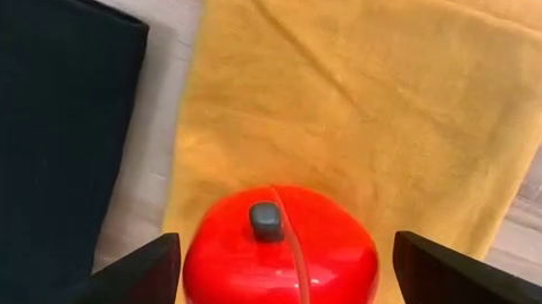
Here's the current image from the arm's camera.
[request] Would the gripper's fingertips need to travel 3 cm or less in a straight line to reach the large red toy fruit at (280, 267)? True or false?
[reply] True
[request] Is the black cloth at (15, 57) to the right of the fingers? True or false?
[reply] False
[request] To be placed on the large red toy fruit at (280, 267), does the black cloth at (15, 57) have to go down or up in the frame?
[reply] Down
[request] Does forward motion of 1 cm put the gripper's fingertips on the near side of the point level with the black cloth at (15, 57)? True or false?
[reply] True
